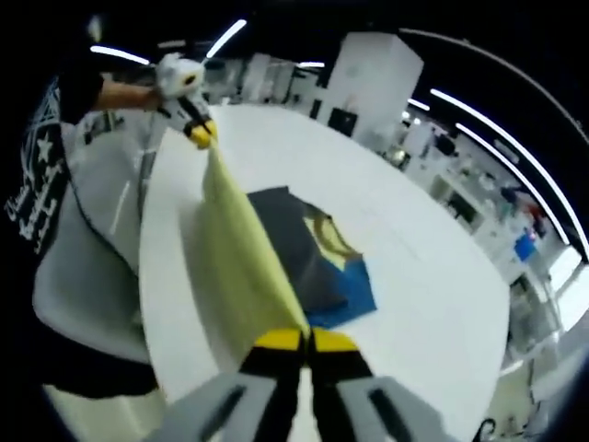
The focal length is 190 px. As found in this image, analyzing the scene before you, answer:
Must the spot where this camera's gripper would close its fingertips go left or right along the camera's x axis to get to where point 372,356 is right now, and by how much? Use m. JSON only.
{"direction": "right", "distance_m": 0.092}

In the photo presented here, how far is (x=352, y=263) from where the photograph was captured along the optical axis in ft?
1.153

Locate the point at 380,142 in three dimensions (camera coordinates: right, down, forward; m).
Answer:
(1.195, -1.458, 2.526)

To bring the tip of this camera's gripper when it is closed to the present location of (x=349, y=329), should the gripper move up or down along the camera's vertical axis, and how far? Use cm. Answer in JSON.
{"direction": "down", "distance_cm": 8.2}

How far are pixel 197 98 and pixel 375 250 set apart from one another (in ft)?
1.558

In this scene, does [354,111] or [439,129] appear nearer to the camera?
[354,111]

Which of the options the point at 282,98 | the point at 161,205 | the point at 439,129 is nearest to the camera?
the point at 161,205

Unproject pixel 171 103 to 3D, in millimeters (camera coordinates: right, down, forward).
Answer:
(-218, -224, 207)

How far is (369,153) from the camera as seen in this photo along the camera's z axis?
3.539 feet

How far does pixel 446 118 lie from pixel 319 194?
5740 millimetres

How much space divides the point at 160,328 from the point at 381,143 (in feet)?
10.342

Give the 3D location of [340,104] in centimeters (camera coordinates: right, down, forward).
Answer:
(57.7, -203.7, 240.9)

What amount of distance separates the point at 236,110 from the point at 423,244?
1.423m

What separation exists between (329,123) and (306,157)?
223.1 centimetres

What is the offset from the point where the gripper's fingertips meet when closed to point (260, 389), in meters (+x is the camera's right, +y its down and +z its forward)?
(-0.026, -0.001, -0.075)

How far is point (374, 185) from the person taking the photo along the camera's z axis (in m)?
0.686

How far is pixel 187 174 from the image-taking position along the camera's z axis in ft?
1.406

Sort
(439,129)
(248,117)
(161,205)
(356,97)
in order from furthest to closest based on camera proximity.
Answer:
1. (439,129)
2. (356,97)
3. (248,117)
4. (161,205)

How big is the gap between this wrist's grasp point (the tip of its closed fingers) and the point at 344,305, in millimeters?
169

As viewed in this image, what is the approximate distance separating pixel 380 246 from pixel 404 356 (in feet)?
0.833

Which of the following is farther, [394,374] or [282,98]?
[282,98]

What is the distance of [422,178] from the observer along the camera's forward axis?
190.9 centimetres

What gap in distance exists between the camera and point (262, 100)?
4214mm

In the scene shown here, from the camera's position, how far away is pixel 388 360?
0.232 m

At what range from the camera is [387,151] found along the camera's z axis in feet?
8.797

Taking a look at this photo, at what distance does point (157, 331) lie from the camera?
176mm

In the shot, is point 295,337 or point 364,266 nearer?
point 295,337
